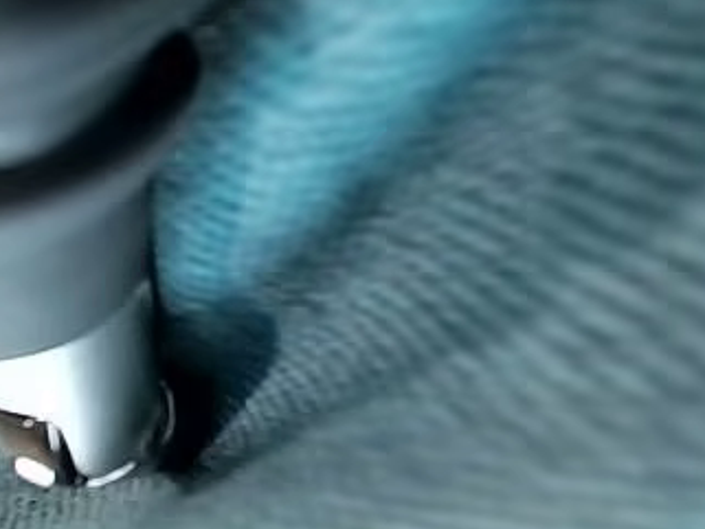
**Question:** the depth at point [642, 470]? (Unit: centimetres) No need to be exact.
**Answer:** 7 cm

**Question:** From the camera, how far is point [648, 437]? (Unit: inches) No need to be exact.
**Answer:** 3 in

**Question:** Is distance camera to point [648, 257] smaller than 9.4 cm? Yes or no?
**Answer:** yes

